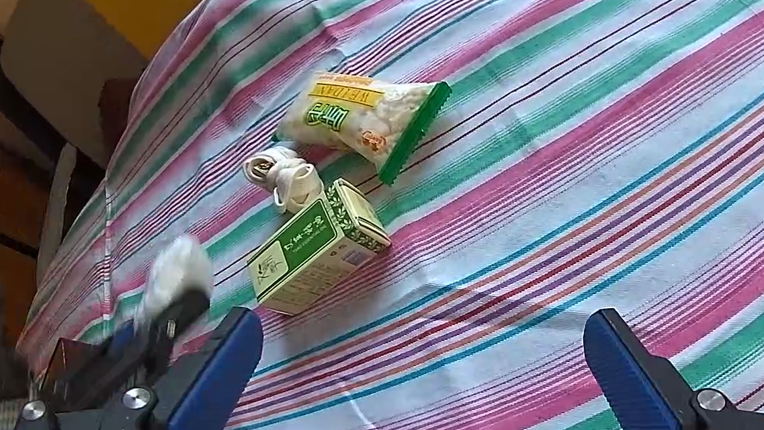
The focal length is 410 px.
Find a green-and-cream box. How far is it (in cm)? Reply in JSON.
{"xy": [336, 233], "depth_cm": 18.8}
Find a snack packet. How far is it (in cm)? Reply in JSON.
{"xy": [374, 118], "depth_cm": 21.4}
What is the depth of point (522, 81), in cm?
21.1
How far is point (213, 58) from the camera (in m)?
0.316
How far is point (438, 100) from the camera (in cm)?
21.8
